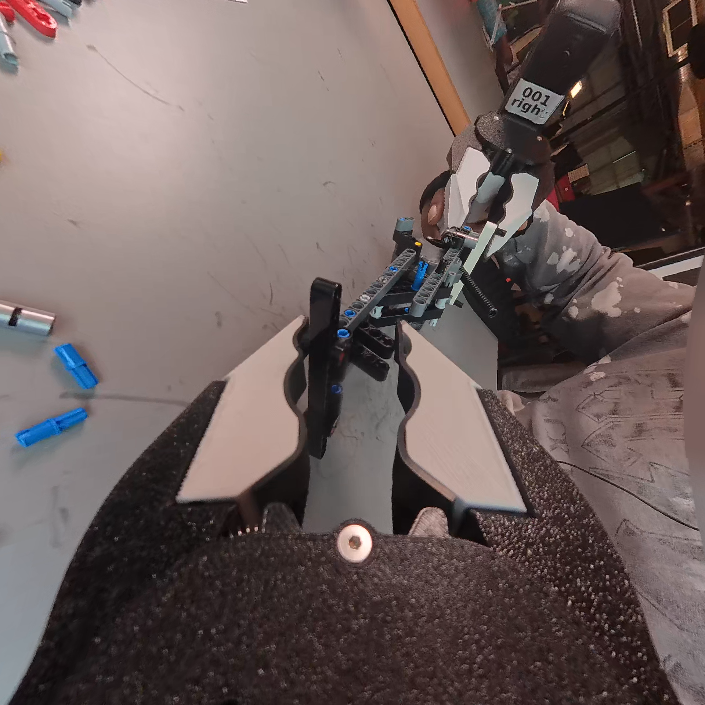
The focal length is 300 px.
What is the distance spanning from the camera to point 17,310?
0.090 m

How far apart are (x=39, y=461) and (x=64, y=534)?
0.077 ft

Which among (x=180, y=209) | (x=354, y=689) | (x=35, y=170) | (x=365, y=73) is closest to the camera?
(x=354, y=689)

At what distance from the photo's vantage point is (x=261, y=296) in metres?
0.164

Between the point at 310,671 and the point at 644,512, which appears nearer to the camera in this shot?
the point at 310,671

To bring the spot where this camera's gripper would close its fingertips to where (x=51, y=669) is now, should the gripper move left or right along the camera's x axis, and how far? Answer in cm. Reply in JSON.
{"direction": "left", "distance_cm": 4.2}

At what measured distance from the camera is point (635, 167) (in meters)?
4.384

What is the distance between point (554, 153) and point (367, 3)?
4865mm

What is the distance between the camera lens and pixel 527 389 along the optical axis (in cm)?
87.5

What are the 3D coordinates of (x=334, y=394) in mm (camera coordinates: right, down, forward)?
(-8, 18, 129)

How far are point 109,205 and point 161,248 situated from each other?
0.074 feet

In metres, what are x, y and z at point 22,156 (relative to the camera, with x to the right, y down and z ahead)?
(-0.117, -0.070, 0.105)

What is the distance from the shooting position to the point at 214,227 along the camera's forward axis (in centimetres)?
15.4

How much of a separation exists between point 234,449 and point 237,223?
0.448 ft

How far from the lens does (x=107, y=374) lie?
4.21 inches

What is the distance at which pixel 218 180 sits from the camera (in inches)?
6.39

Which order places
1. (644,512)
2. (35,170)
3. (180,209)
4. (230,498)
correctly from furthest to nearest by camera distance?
(644,512) → (180,209) → (35,170) → (230,498)

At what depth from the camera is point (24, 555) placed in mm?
83

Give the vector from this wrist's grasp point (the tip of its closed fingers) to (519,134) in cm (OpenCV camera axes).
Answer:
(15.2, -18.4, 11.7)

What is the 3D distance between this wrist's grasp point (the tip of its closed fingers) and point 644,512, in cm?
30.7

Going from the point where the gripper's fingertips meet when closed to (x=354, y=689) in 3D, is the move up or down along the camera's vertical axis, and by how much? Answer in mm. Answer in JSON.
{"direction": "down", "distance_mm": 57}

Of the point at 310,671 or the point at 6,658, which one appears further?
the point at 6,658

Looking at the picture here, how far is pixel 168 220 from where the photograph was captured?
0.137 meters

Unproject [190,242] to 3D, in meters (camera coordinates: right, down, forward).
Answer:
(-0.078, -0.053, 0.142)

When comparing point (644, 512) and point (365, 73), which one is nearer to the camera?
point (644, 512)

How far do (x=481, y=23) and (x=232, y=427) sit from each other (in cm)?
335.8

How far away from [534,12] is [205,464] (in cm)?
474.2
